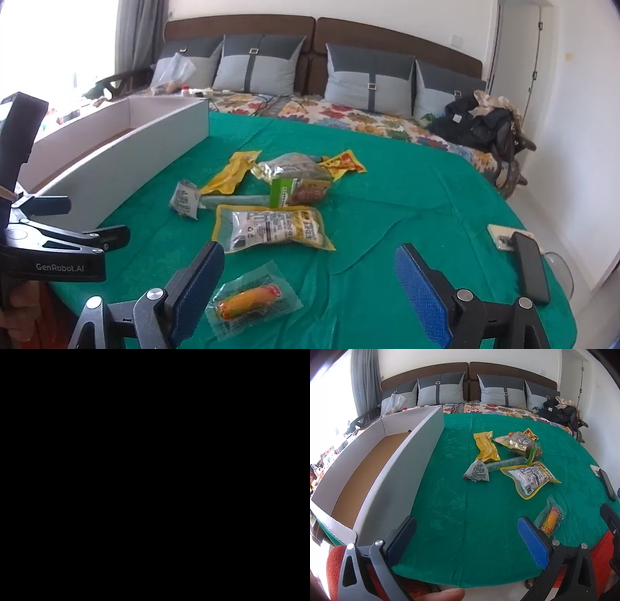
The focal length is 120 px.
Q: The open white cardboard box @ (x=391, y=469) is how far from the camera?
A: about 143 mm
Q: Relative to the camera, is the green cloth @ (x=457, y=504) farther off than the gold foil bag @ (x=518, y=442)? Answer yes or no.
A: no
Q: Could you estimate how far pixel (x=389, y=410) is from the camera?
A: about 1028 mm
